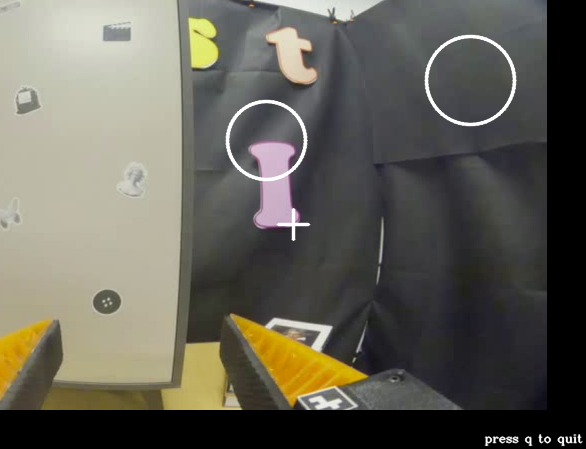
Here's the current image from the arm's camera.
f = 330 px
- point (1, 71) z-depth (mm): 296
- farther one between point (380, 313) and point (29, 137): point (380, 313)
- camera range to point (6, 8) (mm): 287
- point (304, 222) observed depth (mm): 1110
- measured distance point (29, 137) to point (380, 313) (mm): 1285
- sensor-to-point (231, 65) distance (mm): 1049
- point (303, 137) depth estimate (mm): 1102
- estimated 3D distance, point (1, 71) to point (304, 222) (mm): 985
